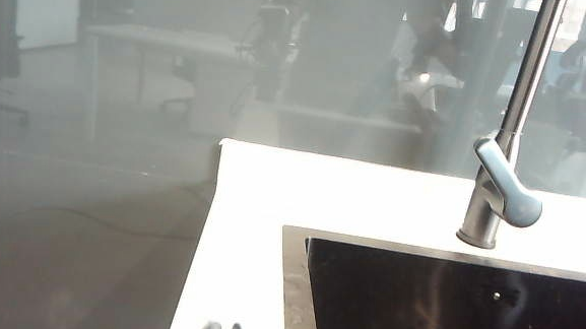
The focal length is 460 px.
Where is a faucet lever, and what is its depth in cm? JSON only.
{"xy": [510, 199], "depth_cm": 48.9}
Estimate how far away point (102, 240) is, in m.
0.659
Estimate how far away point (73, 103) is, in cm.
60.3
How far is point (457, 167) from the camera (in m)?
0.644
